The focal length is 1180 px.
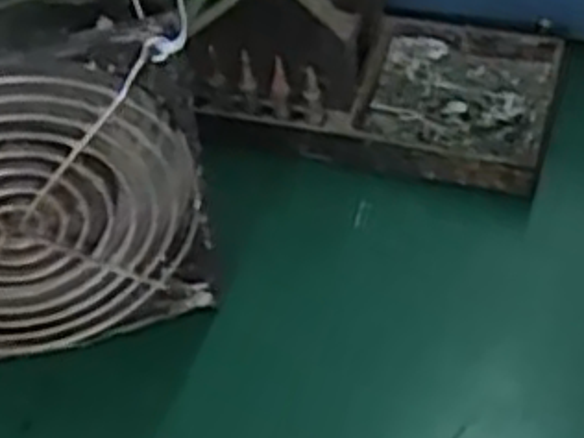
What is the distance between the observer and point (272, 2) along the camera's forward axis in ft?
1.376

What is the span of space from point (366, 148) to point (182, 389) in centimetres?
11.7

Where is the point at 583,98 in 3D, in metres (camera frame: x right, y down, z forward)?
(0.114, -0.047, 0.474)

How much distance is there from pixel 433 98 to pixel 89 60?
0.590ft

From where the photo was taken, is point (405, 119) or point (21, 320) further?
point (405, 119)

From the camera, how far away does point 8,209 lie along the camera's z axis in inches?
13.69

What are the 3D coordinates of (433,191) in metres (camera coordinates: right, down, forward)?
(0.052, -0.010, 0.440)

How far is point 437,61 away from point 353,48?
6.2 cm

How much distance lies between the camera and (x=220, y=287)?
15.88 inches

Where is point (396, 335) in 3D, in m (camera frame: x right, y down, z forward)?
(0.035, 0.039, 0.400)

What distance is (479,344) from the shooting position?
1.300 ft

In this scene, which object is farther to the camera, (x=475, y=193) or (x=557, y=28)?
(x=557, y=28)

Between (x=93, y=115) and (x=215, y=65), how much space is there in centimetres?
11.5

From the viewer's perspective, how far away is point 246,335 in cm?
39.8

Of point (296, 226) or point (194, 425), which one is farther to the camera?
point (296, 226)

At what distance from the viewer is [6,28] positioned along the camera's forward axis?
0.325 meters

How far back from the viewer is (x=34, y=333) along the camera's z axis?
38.8 centimetres

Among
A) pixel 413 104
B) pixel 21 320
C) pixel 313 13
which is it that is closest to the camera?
pixel 21 320

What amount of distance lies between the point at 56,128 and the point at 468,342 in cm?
15.5

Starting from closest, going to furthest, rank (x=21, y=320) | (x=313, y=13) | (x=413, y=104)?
(x=21, y=320)
(x=313, y=13)
(x=413, y=104)

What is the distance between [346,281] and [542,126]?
9.6 cm

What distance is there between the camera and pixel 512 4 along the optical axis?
47.7cm

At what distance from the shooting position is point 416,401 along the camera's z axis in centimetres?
38.0
